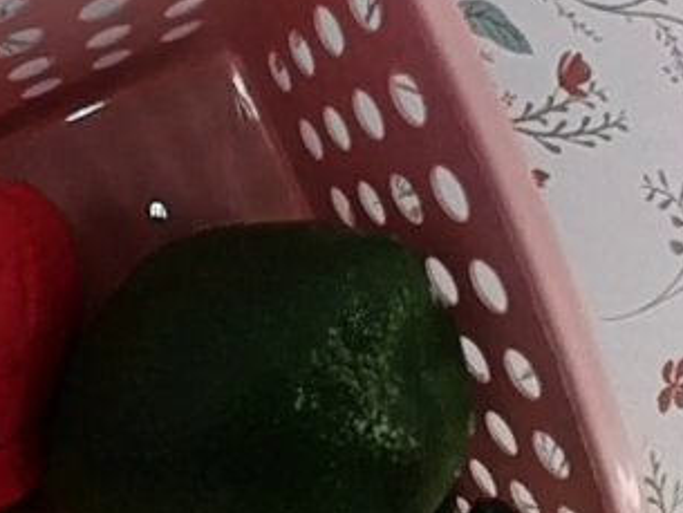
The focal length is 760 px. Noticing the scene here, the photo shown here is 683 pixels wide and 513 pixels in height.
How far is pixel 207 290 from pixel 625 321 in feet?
0.45

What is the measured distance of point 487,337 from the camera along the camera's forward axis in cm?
11.9

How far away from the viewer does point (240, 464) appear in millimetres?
102

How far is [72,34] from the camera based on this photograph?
116 millimetres

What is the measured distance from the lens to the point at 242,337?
10.3cm

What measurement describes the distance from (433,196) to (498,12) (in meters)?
0.10

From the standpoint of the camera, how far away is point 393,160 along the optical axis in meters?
0.12

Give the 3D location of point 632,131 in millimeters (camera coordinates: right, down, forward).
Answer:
(82, -32, 201)

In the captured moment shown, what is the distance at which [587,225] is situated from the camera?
19.7 centimetres

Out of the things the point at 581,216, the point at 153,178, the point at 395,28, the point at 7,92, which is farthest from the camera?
the point at 581,216

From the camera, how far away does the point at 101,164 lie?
0.16 metres

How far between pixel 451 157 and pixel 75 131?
9.2 cm

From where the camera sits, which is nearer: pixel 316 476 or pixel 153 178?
pixel 316 476

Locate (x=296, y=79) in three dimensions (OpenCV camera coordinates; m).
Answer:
(-0.008, -0.034, 0.143)

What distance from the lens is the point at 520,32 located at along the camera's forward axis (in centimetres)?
19.0

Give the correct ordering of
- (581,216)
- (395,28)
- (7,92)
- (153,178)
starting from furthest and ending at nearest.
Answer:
(581,216), (153,178), (7,92), (395,28)

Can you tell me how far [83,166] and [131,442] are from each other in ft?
0.25

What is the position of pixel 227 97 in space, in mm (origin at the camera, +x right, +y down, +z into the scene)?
(-25, -36, 167)

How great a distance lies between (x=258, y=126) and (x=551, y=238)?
0.09 metres

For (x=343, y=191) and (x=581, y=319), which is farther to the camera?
(x=343, y=191)

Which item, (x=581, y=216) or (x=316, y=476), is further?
(x=581, y=216)

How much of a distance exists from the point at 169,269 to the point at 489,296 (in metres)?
0.05

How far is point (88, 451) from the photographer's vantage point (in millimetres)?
106
